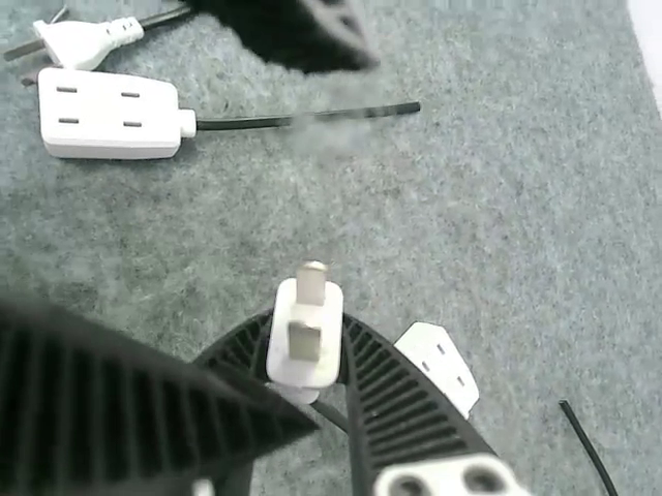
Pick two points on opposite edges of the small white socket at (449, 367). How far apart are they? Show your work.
Real size ≈ 5.0 cm
Endpoints: (409, 327), (478, 397)
Apparent size = sqrt((478 - 409)^2 + (397 - 327)^2) = 98 px
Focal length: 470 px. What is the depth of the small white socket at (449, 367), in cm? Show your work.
Distance = focal length * real size / apparent size = 470 * 5.0 / 98 = 24.0 cm
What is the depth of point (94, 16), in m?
0.20
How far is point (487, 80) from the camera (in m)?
0.30
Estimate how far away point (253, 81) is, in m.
0.23
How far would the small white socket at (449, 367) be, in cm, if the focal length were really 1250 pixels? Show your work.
Distance = focal length * real size / apparent size = 1250 * 5.0 / 98 = 63.8 cm
